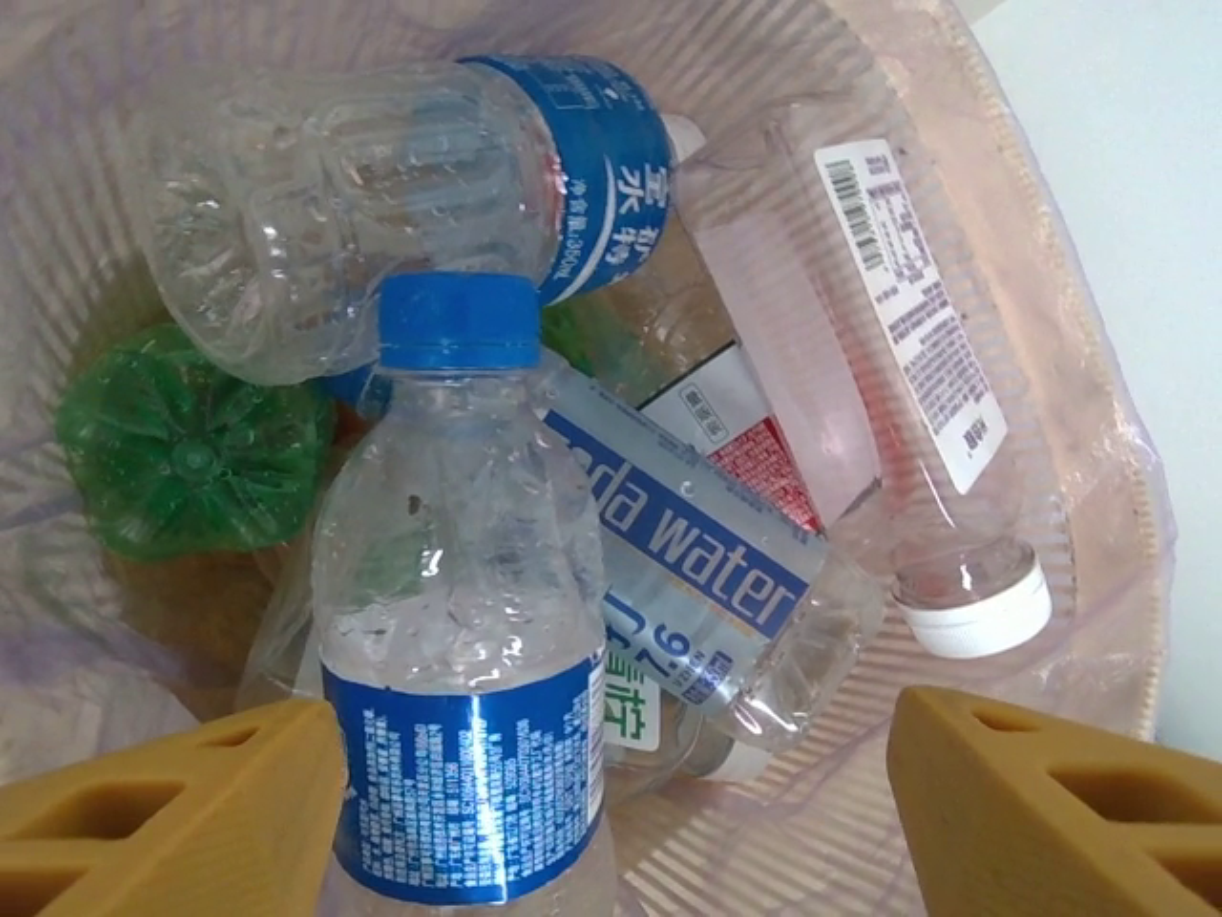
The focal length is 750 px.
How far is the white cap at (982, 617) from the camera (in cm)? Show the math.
Actual span ≈ 3.7 cm
Endpoints: (916, 639), (1049, 595)
Span in pixels = √((1049 - 916)² + (639 - 595)²) = 140 px
Distance = focal length · actual span / span in pixels = 750 · 3.7 / 140 = 19.8 cm
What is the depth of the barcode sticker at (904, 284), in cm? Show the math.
Actual span ≈ 9.2 cm
Endpoints: (846, 146), (983, 468)
Span in pixels = √((983 - 846)² + (468 - 146)²) = 350 px
Distance = focal length · actual span / span in pixels = 750 · 9.2 / 350 = 19.7 cm
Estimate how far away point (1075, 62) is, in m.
0.44
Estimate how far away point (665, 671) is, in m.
0.18
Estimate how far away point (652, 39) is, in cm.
20.2
